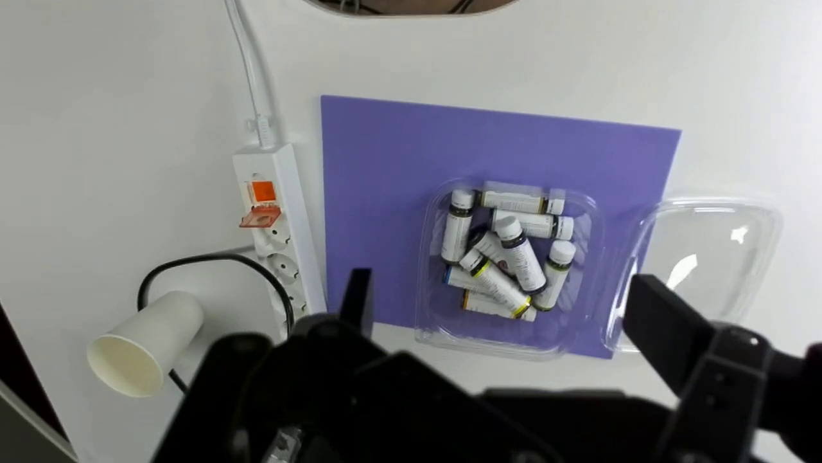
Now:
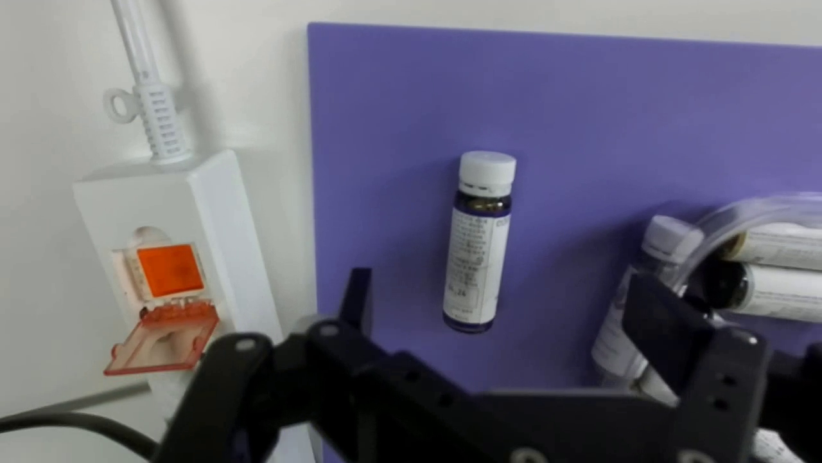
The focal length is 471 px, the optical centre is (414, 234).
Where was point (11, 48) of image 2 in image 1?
[210, 99]
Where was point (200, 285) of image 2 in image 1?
[274, 198]
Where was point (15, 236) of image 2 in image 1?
[202, 174]
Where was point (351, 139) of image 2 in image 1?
[339, 142]
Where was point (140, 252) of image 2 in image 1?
[253, 183]
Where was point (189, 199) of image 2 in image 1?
[272, 163]
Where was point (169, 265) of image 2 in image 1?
[263, 189]
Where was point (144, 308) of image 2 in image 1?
[253, 206]
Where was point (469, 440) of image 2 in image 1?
on the gripper
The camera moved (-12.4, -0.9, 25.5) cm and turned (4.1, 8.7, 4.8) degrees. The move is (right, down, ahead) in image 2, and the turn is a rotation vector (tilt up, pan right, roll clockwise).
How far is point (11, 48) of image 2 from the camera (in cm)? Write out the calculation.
Same point in image 1: (210, 99)
Lens distortion: small
With the camera's turn undone = (210, 99) rotated by (-4.1, -8.7, -4.8) degrees = (113, 147)
Disparity in x = 113 - 11 = 102 px
Pixels from centre = 113 - 414 = -301 px
Depth = (focal length * move right - pixels from centre * move ahead) / disparity = (471 * (-12.4) - (-301) * 25.5) / 102 = (-5840.4 - (-7675.5)) / 102 = 1835.1 / 102 = 18.0 cm
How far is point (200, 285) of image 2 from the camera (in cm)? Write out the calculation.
Same point in image 1: (274, 198)
Lens distortion: small
With the camera's turn undone = (274, 198) rotated by (-4.1, -8.7, -4.8) degrees = (191, 246)
Disparity in y = 246 - 285 = -39 px
Pixels from centre = 246 - 234 = 12 px
Depth = (focal length * move down - pixels from centre * move ahead) / disparity = (471 * (-0.9) - 12 * 25.5) / (-39) = (-423.9 - 306) / (-39) = -729.9 / (-39) = 18.7 cm
